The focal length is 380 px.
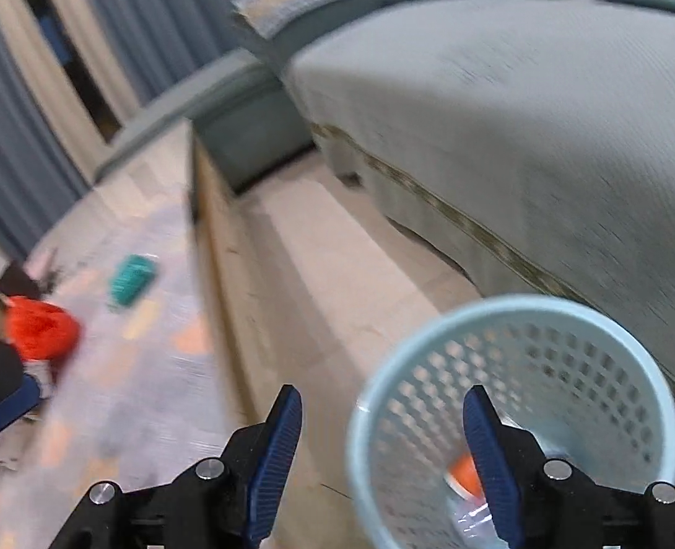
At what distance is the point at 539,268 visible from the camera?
1.266 ft

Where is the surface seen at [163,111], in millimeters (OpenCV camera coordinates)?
(-661, -610, 1227)

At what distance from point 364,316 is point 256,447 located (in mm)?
665

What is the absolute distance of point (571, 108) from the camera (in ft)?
0.809

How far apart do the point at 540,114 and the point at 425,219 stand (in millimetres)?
392

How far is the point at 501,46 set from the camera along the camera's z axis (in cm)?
36.7

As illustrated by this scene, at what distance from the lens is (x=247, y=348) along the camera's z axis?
1.519ft

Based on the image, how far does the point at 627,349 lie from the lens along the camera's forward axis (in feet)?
0.798

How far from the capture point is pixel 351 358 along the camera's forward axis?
27.14 inches

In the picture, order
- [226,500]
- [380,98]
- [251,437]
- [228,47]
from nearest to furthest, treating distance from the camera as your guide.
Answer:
[226,500] < [251,437] < [380,98] < [228,47]

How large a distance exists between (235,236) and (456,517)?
62.1cm

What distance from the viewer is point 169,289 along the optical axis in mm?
309

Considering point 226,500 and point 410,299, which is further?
point 410,299

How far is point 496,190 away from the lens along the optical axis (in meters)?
0.383

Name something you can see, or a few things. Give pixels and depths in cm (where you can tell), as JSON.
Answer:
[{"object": "light blue perforated basket", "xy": [581, 408], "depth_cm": 33.6}, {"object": "orange crumpled bag", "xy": [43, 326]}, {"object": "orange packet", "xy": [464, 475], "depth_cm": 35.6}, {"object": "teal packet", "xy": [130, 280], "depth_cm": 32.4}]

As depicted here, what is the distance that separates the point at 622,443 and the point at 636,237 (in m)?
0.198

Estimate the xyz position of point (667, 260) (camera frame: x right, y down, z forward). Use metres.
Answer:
(0.237, -0.016, 0.200)

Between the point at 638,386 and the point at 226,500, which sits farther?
the point at 638,386
